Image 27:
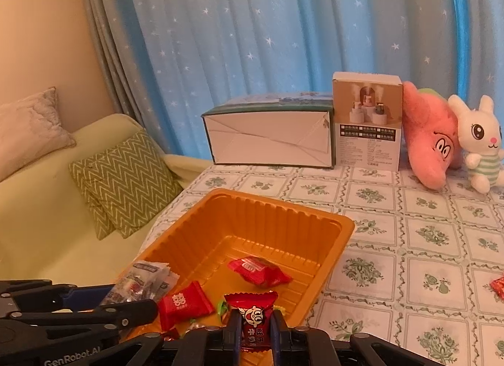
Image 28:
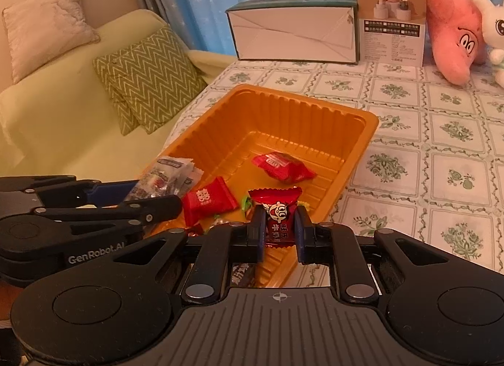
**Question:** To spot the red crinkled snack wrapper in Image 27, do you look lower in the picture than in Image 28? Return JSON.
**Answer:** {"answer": "yes"}

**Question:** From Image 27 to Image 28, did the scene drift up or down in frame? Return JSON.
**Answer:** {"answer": "up"}

